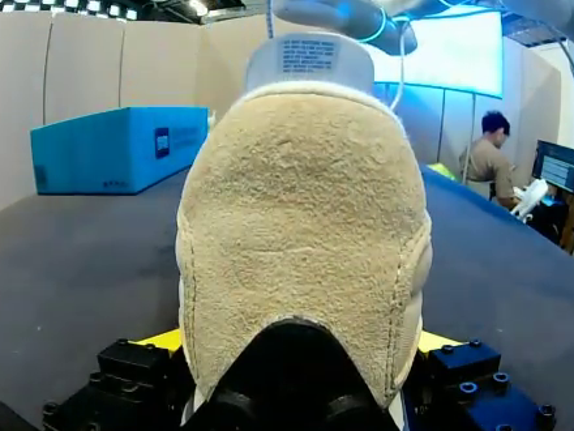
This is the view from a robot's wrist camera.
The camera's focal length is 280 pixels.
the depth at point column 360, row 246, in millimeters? 70 millimeters
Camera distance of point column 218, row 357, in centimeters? 6.8 centimeters
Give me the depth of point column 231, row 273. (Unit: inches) 2.8 inches
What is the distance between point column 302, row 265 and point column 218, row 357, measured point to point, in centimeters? 3.5 centimeters
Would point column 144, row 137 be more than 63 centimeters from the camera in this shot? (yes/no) No
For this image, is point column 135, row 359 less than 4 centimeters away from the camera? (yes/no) No
